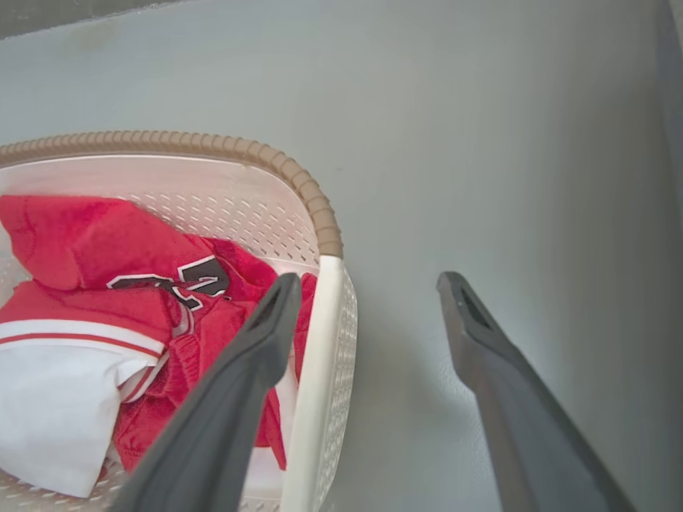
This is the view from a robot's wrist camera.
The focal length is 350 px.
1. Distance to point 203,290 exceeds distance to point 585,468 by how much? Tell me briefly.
The gap is 8.4 inches.
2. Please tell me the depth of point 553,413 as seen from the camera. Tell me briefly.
That's 2.4 inches.
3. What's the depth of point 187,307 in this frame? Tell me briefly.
Maybe 10.2 inches.
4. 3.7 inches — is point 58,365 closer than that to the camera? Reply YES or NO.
NO.
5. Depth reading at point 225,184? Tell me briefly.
The camera is 8.4 inches from point 225,184.
